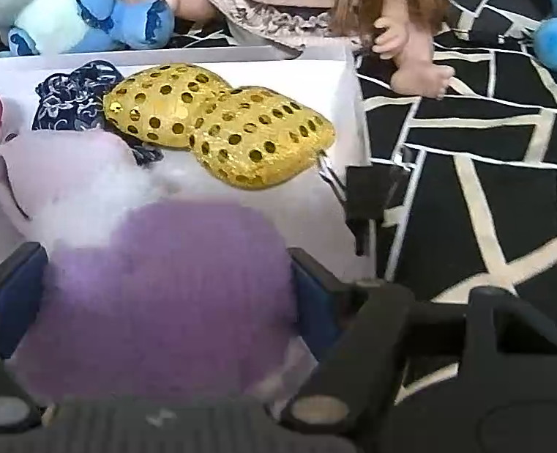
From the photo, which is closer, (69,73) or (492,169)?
(492,169)

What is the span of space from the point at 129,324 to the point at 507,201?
200mm

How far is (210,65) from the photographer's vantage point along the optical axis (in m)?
0.318

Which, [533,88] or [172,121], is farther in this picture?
[533,88]

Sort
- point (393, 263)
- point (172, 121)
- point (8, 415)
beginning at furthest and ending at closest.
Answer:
point (172, 121)
point (393, 263)
point (8, 415)

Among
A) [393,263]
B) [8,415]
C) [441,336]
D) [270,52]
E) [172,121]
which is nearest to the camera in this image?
[8,415]

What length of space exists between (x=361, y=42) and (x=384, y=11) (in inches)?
1.04

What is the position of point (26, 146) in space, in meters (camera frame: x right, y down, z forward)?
(-0.109, -0.033, 0.217)

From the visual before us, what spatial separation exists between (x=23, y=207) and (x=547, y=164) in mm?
256

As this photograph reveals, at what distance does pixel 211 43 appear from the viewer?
0.384 m

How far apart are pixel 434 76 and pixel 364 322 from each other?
10.39 inches

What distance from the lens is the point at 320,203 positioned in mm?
241

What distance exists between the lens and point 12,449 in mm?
49

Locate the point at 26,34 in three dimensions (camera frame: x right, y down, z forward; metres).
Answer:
(-0.178, -0.135, 0.342)

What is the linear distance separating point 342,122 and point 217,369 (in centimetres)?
18.8

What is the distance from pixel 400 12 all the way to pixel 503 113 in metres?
0.090

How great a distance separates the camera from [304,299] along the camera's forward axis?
0.123m

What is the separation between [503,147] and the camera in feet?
0.929

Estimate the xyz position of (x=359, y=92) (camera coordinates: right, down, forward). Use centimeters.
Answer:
(4.3, -6.7, 27.4)

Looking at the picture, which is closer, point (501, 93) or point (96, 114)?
point (96, 114)

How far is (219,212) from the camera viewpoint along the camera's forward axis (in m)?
0.133

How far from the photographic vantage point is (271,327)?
0.409 feet

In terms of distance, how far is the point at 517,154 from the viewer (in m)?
0.277
